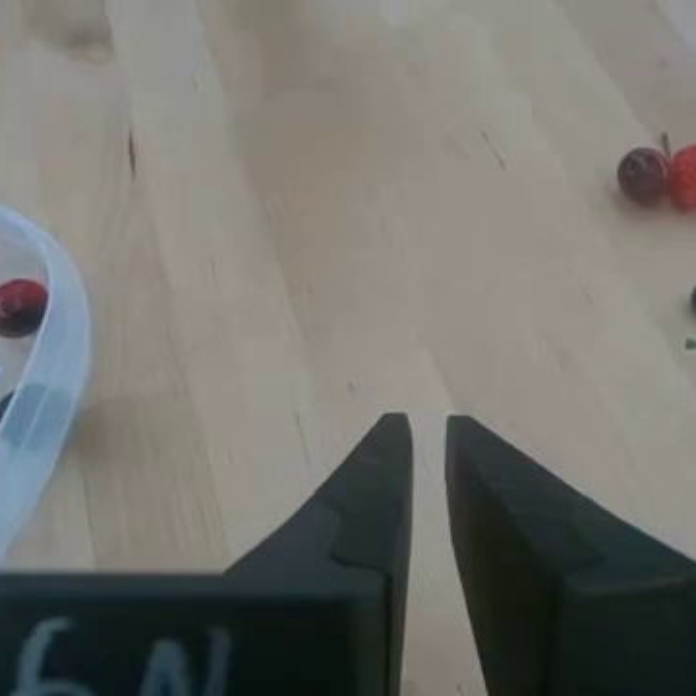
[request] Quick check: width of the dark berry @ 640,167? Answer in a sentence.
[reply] I'd say 2.1 cm.
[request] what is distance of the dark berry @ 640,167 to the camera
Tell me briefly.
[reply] Looks like 27.3 cm.
